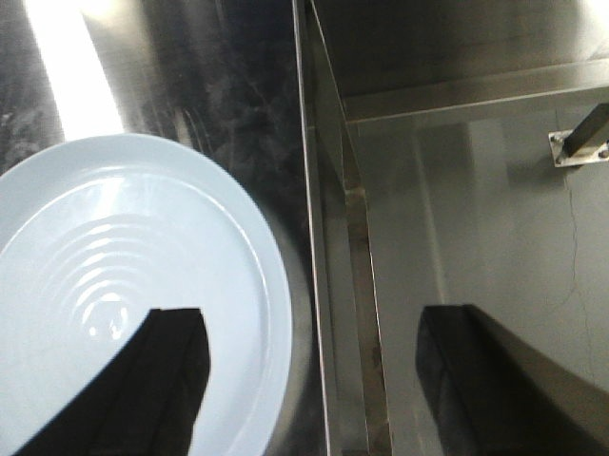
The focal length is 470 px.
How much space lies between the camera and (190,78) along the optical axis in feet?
0.852

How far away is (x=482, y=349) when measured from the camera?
9.6 centimetres

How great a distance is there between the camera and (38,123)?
27.3cm

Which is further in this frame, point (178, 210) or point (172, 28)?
point (172, 28)

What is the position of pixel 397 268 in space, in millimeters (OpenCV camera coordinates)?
(194, 130, 1024)

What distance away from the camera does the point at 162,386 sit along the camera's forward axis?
3.42 inches

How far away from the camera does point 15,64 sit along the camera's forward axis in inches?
11.47

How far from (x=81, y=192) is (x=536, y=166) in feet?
3.224

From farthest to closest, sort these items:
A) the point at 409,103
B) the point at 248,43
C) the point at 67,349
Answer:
the point at 409,103, the point at 248,43, the point at 67,349

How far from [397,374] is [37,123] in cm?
86.6

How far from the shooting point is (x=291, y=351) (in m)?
0.212

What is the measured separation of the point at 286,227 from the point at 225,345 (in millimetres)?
61

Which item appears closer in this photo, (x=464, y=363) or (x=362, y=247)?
(x=464, y=363)

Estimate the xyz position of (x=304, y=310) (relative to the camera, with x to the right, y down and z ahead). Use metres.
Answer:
(-0.001, 0.047, 0.216)

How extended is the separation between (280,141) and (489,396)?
17.6 cm

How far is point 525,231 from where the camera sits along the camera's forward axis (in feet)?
3.235

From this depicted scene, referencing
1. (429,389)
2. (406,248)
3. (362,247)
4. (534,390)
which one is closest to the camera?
(534,390)

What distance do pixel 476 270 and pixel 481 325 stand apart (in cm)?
94.4

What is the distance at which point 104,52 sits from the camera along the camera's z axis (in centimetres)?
27.7

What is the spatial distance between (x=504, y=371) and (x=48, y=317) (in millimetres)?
226

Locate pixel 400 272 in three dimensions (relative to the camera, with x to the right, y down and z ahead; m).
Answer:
(0.199, 0.138, 1.020)

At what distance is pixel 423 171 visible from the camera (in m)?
1.073

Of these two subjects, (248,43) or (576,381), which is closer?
(576,381)
